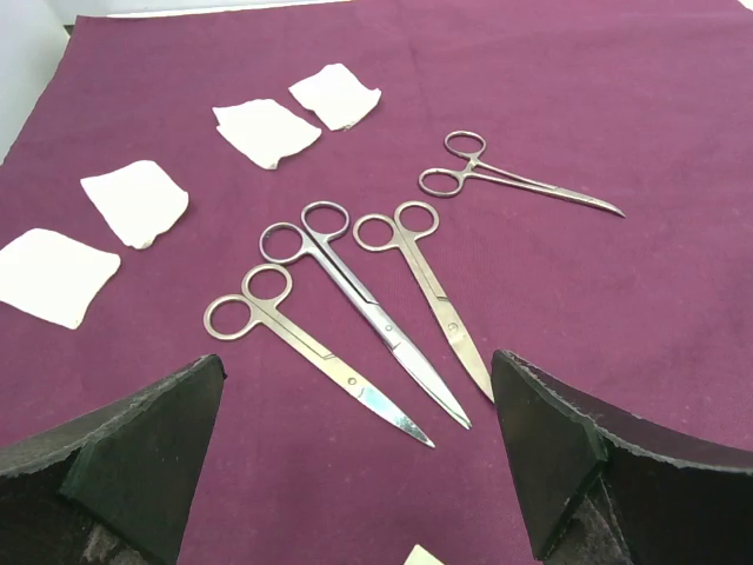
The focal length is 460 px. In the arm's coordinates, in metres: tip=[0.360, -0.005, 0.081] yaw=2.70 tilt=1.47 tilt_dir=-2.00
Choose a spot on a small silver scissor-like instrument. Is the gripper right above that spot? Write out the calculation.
Small silver scissor-like instrument: at (404, 238)
Going straight down, the gripper lands at: (375, 433)
Gap right in the image: about 0.015 m
Gap up in the image: about 0.112 m
Image right, in the arm's axes = (cos(yaw), sin(yaw)) = (cos(2.70), sin(2.70)) = (-0.904, 0.427)
Image up, in the arm's axes = (-sin(yaw), cos(yaw)) = (-0.427, -0.904)
Move = gap right * image right + gap up * image up = 0.015 * (-0.904, 0.427) + 0.112 * (-0.427, -0.904) = (-0.061, -0.095) m
Goal = tip + move = (0.360, -0.005) + (-0.061, -0.095) = (0.299, -0.100) m
Distance to move = sqrt((-0.061)^2 + (-0.095)^2) = 0.113 m
Lined up (within 0.02 m)? 0.113 >= 0.02, so no
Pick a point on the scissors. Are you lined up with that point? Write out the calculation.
Scissors: at (508, 179)
Going straight down, the gripper lands at: (375, 433)
Gap right in the image: about 0.085 m
Gap up in the image: about 0.161 m
Image right, in the arm's axes = (cos(yaw), sin(yaw)) = (cos(2.70), sin(2.70)) = (-0.904, 0.427)
Image up, in the arm's axes = (-sin(yaw), cos(yaw)) = (-0.427, -0.904)
Move = gap right * image right + gap up * image up = 0.085 * (-0.904, 0.427) + 0.161 * (-0.427, -0.904) = (-0.146, -0.109) m
Goal = tip + move = (0.360, -0.005) + (-0.146, -0.109) = (0.214, -0.114) m
Distance to move = sqrt((-0.146)^2 + (-0.109)^2) = 0.182 m
Lined up (within 0.02 m)? 0.182 >= 0.02, so no
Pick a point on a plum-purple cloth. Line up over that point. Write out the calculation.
Plum-purple cloth: at (618, 102)
Going straight down, the gripper lands at: (375, 433)
Gap right in the image: about 0.176 m
Gap up in the image: about 0.236 m
Image right, in the arm's axes = (cos(yaw), sin(yaw)) = (cos(2.70), sin(2.70)) = (-0.904, 0.427)
Image up, in the arm's axes = (-sin(yaw), cos(yaw)) = (-0.427, -0.904)
Move = gap right * image right + gap up * image up = 0.176 * (-0.904, 0.427) + 0.236 * (-0.427, -0.904) = (-0.260, -0.138) m
Goal = tip + move = (0.360, -0.005) + (-0.260, -0.138) = (0.100, -0.143) m
Distance to move = sqrt((-0.260)^2 + (-0.138)^2) = 0.294 m
Lined up already (within 0.02 m)? 0.294 >= 0.02, so no
